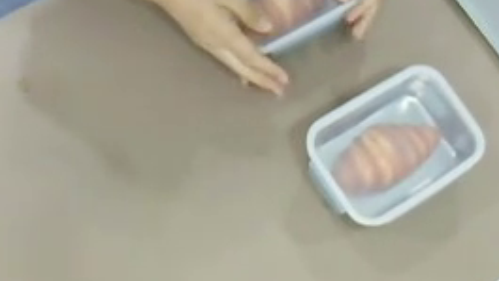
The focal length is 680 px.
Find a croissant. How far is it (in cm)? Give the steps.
Position in the image: (386, 151)
Endpoints: (366, 130), (405, 178)
Span in pixels = √((405 − 366)² + (178 − 130)²) = 62 px
True span ≈ 7.1 cm
Distance = focal length × true span ÷ span in pixels = 680 × 7.1 ÷ 62 = 77.9 cm
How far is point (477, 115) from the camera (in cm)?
80.5
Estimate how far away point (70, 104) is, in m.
0.804
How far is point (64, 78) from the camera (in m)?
0.814
